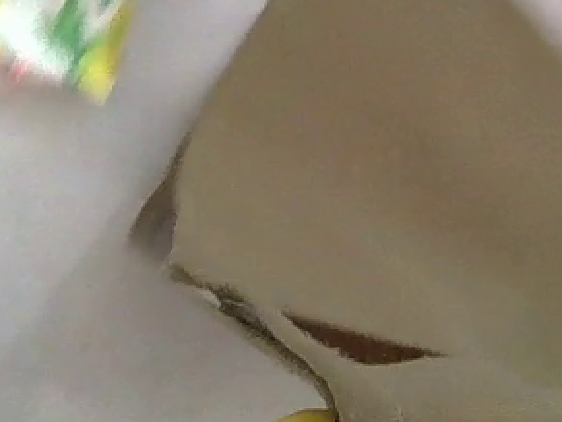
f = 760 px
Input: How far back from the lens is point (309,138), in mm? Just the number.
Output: 351
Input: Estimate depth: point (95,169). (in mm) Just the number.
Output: 322
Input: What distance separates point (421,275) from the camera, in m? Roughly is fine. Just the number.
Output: 0.36
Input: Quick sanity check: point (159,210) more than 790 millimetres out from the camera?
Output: No
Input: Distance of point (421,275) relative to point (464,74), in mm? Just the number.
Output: 115
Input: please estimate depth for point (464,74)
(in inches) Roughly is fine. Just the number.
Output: 16
